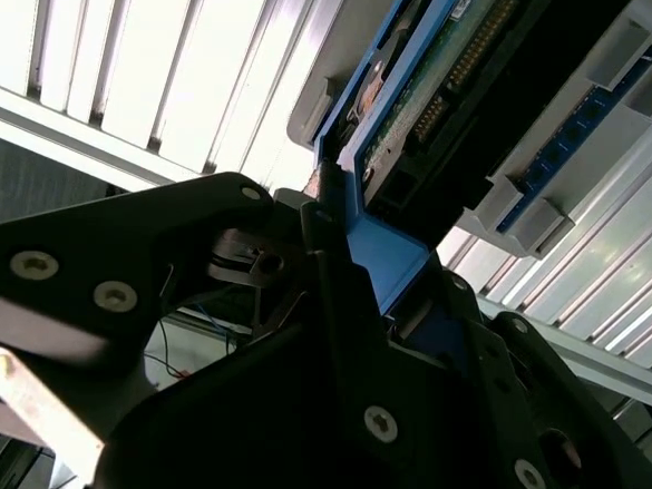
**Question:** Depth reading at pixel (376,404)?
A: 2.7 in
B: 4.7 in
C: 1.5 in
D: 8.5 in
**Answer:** A

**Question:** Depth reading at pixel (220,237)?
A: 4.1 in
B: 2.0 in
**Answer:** A

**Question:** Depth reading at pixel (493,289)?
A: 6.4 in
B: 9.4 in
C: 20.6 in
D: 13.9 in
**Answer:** D

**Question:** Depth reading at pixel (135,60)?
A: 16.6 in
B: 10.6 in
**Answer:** B

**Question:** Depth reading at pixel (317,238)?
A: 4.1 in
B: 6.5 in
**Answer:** A

